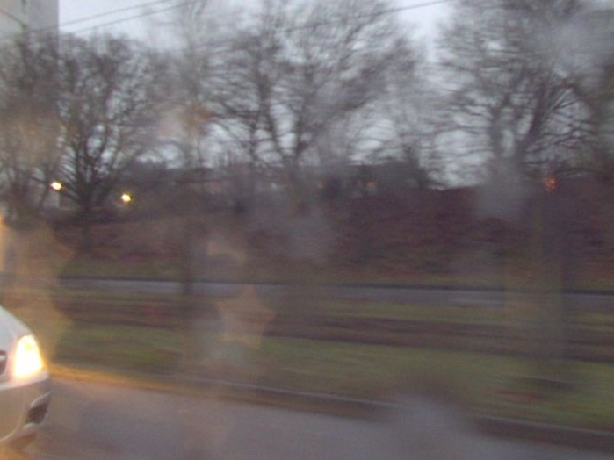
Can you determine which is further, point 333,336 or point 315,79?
point 315,79

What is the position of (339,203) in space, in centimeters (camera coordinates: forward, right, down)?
(4005, 146, -119)

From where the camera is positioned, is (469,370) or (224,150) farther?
(224,150)

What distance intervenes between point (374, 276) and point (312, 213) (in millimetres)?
8089

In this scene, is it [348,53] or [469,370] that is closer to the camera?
[469,370]

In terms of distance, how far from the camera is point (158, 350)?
11.0 metres

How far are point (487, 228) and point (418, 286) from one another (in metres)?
6.36

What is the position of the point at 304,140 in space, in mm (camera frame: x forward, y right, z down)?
(35897, -148, -3543)

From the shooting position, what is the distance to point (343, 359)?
991 centimetres

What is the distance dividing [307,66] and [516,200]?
36.7 ft

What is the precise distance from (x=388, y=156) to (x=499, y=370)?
105 ft

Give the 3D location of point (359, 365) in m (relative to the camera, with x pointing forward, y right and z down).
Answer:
(9.23, 0.55, 1.38)

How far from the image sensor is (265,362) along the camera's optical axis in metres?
9.45

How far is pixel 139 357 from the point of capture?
960cm

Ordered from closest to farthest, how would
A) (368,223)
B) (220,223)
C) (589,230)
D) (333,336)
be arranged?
(333,336) < (589,230) < (368,223) < (220,223)

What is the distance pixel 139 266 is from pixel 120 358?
29.7 m

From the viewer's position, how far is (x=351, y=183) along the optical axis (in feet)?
135

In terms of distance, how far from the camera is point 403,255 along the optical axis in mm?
33109

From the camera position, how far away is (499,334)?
12.1 metres

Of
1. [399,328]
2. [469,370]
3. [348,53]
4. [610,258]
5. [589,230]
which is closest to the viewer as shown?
[469,370]

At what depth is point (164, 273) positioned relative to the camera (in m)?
37.3

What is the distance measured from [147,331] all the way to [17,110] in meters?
27.7

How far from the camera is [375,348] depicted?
35.4 feet
